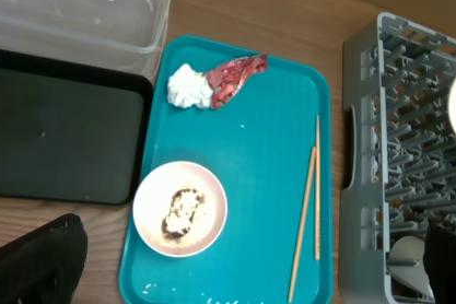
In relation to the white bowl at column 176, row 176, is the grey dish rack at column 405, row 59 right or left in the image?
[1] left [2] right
[2] right
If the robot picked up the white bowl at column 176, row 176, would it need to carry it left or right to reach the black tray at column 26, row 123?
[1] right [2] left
[2] left
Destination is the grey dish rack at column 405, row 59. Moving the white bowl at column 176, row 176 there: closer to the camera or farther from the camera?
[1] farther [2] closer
[1] farther
